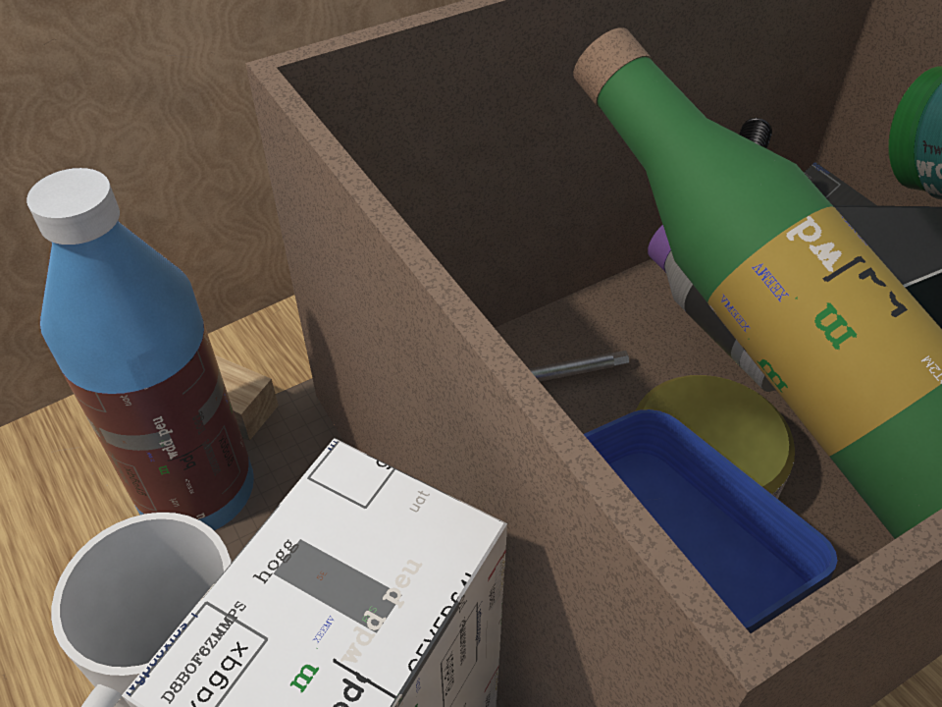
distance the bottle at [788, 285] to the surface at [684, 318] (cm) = 25
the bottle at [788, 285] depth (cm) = 32
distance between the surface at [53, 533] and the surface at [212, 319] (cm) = 58
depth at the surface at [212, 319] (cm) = 102
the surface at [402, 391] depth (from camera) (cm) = 35
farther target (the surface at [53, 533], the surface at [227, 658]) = surface at [53, 533]
